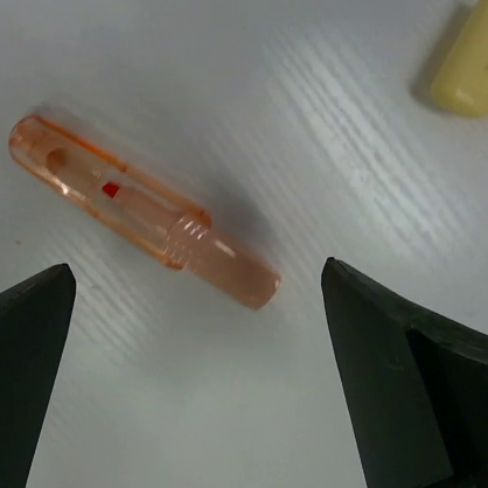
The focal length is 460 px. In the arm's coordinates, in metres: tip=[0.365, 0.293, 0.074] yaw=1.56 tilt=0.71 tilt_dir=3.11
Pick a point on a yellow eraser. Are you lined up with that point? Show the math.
Yellow eraser: at (487, 53)
Where the gripper would land if lowered straight down: (199, 247)
Error right in the image ≈ 0.102 m
Error up in the image ≈ 0.071 m
Image right, in the arm's axes = (cos(yaw), sin(yaw)) = (cos(1.56), sin(1.56)) = (0.011, 1.000)
Image up, in the arm's axes = (-sin(yaw), cos(yaw)) = (-1.000, 0.011)
Move = error right · image right + error up · image up = 0.102 · (0.011, 1.000) + 0.071 · (-1.000, 0.011) = (-0.070, 0.103) m
New position = tip + move = (0.365, 0.293) + (-0.070, 0.103) = (0.295, 0.396) m
Distance to move = √((-0.070)² + 0.103²) = 0.125 m
Lined up (within 0.02 m)? 0.125 ≥ 0.02, so no
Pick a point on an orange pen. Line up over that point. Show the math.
Orange pen: at (143, 211)
Where the gripper would land if lowered straight down: (199, 247)
Error right in the image ≈ -0.022 m
Error up in the image ≈ 0.014 m
Image right, in the arm's axes = (cos(yaw), sin(yaw)) = (cos(1.56), sin(1.56)) = (0.011, 1.000)
Image up, in the arm's axes = (-sin(yaw), cos(yaw)) = (-1.000, 0.011)
Move = error right · image right + error up · image up = -0.022 · (0.011, 1.000) + 0.014 · (-1.000, 0.011) = (-0.014, -0.022) m
New position = tip + move = (0.365, 0.293) + (-0.014, -0.022) = (0.351, 0.271) m
Distance to move = √((-0.014)² + (-0.022)²) = 0.026 m
Lined up already (within 0.02 m)? 0.026 ≥ 0.02, so no
